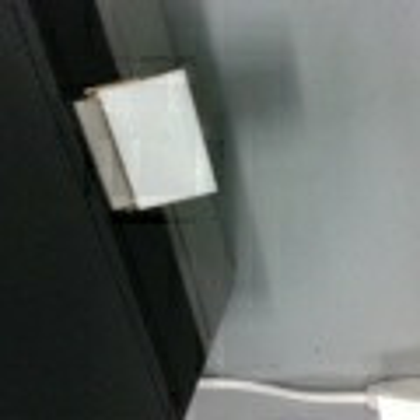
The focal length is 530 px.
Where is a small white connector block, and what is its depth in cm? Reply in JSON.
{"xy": [145, 138], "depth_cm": 18.7}
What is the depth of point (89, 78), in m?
0.195
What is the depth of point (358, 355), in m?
0.340
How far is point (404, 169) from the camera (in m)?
0.281
